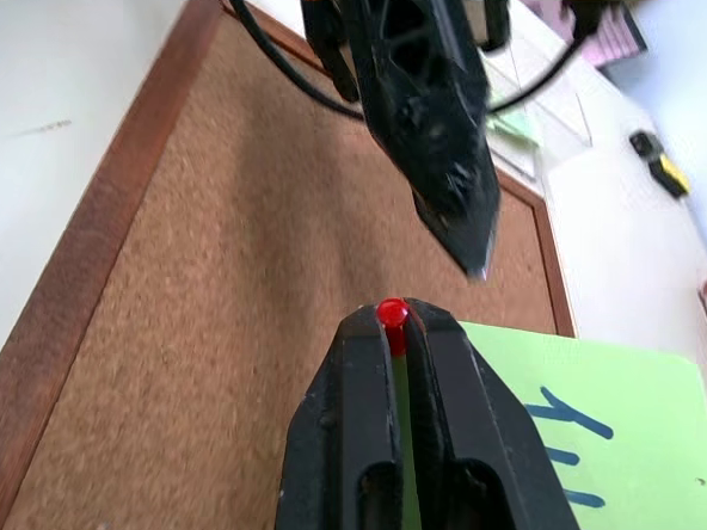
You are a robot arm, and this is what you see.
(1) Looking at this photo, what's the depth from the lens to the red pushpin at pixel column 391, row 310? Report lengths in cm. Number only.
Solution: 9.4
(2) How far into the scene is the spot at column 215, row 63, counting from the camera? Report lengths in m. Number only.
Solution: 0.227
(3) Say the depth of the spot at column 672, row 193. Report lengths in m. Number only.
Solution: 0.651
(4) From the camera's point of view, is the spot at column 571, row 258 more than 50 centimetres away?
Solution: no
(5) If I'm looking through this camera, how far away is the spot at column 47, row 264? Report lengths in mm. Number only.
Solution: 140
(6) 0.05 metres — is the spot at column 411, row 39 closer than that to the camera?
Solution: no
